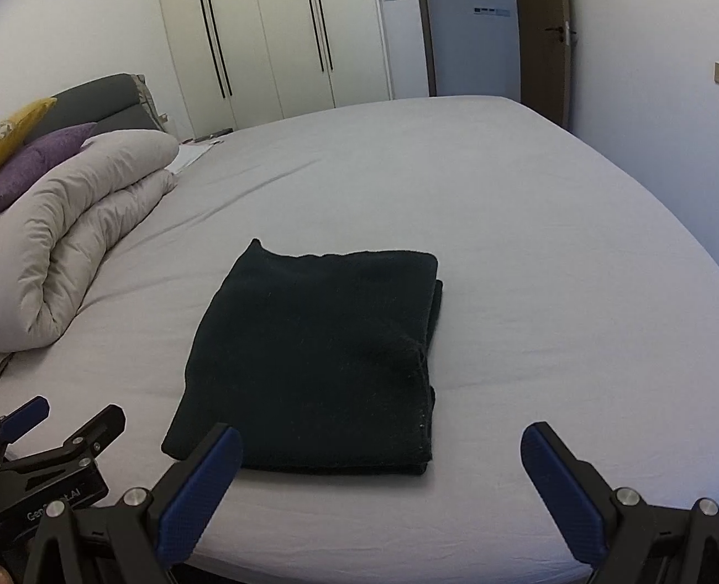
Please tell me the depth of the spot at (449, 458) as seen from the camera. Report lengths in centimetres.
about 21.6 centimetres
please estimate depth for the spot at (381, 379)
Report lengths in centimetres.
about 27.5 centimetres
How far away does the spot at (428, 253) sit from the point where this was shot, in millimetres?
about 392 millimetres
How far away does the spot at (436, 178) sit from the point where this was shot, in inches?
about 23.6 inches
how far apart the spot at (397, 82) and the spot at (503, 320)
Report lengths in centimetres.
about 257.9 centimetres
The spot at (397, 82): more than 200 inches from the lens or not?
no
